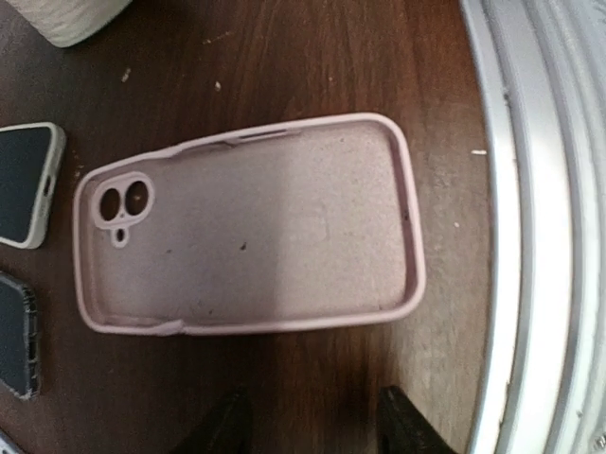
<question>xyz of the white mug relative to the camera, in meters, axes x forward, y left, z up.</question>
<answer>(0.124, 0.148, 0.138)</answer>
